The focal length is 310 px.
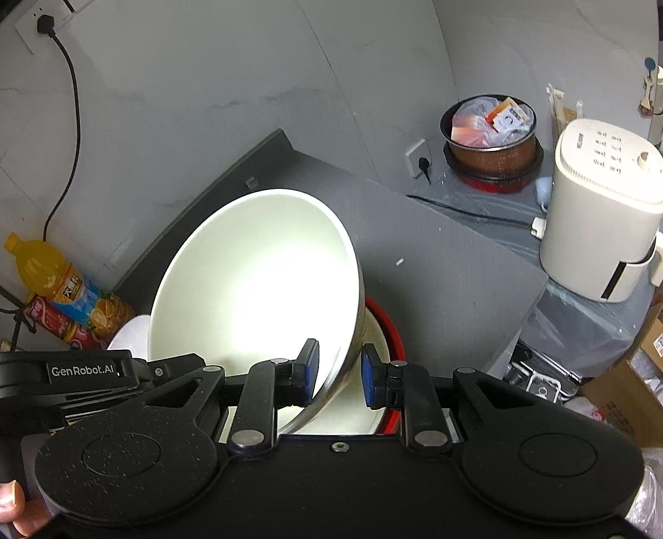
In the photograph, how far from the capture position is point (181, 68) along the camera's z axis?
0.362 meters

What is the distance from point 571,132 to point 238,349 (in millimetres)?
488

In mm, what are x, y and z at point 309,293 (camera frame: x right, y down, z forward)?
(-13, 14, 182)

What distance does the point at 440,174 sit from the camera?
0.832 metres

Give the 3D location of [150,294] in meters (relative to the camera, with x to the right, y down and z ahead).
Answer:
(-0.318, 0.043, 0.477)

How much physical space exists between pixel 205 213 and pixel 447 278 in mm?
409

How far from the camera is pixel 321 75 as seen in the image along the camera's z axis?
19.82 inches

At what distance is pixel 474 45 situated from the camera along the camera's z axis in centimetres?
55.5

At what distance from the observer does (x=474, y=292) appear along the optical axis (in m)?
0.259

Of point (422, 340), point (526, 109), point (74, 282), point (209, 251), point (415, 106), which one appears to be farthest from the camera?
point (415, 106)

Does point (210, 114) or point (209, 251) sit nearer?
point (209, 251)

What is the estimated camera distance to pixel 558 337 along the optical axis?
431mm

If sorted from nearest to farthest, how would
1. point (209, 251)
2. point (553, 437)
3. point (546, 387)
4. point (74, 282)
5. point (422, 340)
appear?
point (553, 437) → point (209, 251) → point (422, 340) → point (74, 282) → point (546, 387)

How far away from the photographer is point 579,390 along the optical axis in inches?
21.69

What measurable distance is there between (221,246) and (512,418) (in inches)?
6.88

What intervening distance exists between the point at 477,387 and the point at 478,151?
572mm

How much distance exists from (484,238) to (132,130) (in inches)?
19.71

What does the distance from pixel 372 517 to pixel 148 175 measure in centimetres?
52.4

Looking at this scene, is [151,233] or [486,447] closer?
[486,447]

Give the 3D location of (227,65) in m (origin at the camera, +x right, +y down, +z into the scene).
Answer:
(-0.170, -0.330, 0.401)

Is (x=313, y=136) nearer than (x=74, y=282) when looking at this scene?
No

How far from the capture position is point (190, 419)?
5.9 cm

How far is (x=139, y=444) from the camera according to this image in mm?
46
